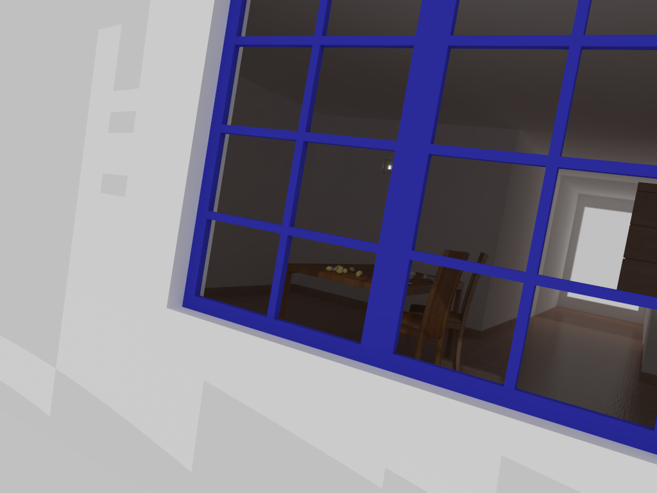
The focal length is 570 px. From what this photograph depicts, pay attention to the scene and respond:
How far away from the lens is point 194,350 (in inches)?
83.2

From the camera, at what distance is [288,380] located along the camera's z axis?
190 centimetres

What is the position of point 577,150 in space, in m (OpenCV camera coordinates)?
(3.19, -1.23, 7.29)

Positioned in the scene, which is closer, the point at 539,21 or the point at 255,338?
the point at 255,338

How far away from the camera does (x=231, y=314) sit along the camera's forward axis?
2.13m

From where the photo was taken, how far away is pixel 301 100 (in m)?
7.12

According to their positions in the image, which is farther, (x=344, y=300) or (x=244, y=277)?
(x=344, y=300)

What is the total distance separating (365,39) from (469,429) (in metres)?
1.27

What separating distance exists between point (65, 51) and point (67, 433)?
1.68m

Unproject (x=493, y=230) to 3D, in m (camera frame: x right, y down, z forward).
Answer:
(1.95, -0.19, 6.73)

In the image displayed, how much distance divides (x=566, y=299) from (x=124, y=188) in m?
11.9

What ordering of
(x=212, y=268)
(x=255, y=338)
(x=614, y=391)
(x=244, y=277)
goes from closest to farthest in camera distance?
(x=255, y=338)
(x=614, y=391)
(x=212, y=268)
(x=244, y=277)

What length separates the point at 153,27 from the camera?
7.45ft

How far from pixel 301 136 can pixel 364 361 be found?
2.65 feet

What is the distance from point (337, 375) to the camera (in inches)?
71.5

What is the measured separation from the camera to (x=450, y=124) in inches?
276

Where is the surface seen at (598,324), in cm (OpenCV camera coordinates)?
(493, 142, 1039)

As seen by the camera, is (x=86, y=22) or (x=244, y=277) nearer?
(x=86, y=22)

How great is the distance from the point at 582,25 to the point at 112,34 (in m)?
1.82

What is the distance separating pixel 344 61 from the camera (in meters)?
4.97

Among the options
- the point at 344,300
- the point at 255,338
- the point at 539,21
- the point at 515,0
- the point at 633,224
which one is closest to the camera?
the point at 255,338

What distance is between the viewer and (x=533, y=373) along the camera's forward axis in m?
5.42

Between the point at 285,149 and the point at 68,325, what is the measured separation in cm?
513
